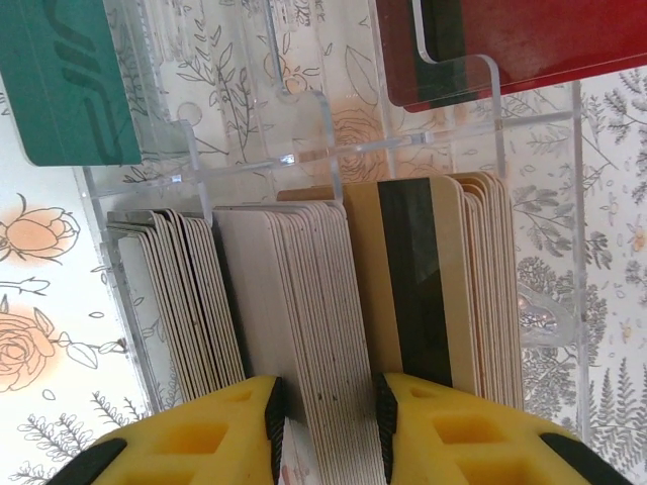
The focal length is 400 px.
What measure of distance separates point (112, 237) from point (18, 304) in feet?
0.113

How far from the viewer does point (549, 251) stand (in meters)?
0.233

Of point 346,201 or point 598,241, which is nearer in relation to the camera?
point 346,201

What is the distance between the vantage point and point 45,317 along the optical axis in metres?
0.128

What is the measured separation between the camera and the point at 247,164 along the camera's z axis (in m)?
0.150

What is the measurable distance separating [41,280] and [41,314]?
0.011 metres

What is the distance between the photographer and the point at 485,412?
0.229 feet

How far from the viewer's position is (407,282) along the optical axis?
3.50 inches

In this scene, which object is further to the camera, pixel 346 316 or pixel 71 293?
pixel 71 293

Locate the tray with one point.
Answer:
(304, 121)

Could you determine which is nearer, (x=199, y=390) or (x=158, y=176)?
(x=199, y=390)

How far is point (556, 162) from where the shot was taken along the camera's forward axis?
226mm

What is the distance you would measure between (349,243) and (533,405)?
22.4 cm

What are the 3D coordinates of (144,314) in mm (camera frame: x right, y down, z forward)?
(-65, 26, 141)

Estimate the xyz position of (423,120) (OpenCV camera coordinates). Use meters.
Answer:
(0.045, -0.056, 0.182)

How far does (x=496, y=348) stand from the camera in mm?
87

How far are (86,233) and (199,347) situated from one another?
65mm

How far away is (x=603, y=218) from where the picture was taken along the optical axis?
0.252 metres
